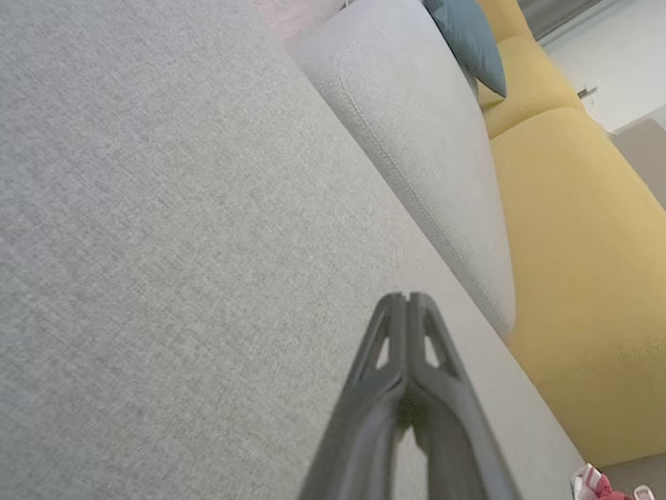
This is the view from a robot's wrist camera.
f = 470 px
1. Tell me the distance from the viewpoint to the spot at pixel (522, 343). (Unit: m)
Somewhere near 0.814 meters.
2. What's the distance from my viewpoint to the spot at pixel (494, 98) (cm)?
It's about 185.6 centimeters away.
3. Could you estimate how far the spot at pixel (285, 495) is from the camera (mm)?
192 millimeters from the camera.
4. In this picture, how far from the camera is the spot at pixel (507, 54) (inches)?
Around 89.9 inches.
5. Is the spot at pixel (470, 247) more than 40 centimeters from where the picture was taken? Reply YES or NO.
YES
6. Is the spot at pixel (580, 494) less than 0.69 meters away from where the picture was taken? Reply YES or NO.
YES
